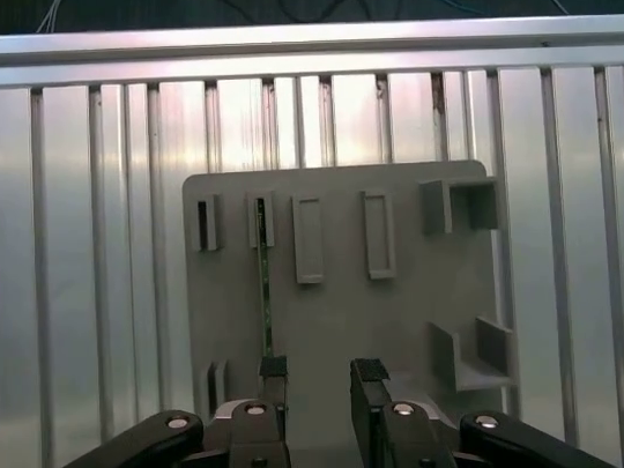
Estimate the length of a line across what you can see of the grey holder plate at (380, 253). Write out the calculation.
True size: about 20.4 cm
Edges: (191, 324), (494, 308)
Size in pixels = sqrt((494 - 191)^2 + (324 - 308)^2) = 303 px
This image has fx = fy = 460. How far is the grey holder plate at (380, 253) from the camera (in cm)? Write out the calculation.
Distance = focal length * true size / size in pixels = 460 * 20.4 / 303 = 31.0 cm
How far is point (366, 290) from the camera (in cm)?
30.6
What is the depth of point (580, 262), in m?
0.319
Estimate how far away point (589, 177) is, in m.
0.322
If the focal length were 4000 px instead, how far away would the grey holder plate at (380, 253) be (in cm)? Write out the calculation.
Distance = focal length * true size / size in pixels = 4000 * 20.4 / 303 = 269.3 cm
